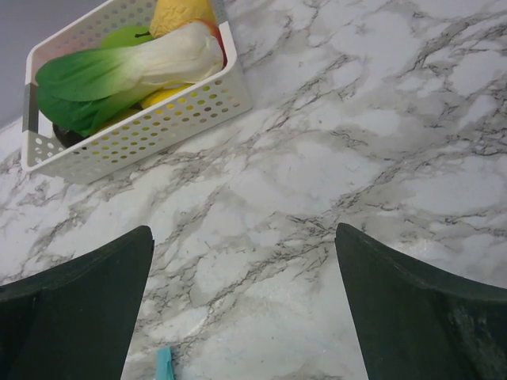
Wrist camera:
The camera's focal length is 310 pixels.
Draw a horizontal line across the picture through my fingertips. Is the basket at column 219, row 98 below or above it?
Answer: The basket at column 219, row 98 appears above the fingertips in the picture.
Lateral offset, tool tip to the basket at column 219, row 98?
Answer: Around 3.3 cm to the left.
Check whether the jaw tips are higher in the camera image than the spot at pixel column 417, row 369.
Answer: Yes.
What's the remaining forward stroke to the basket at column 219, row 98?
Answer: 22.1 cm more.
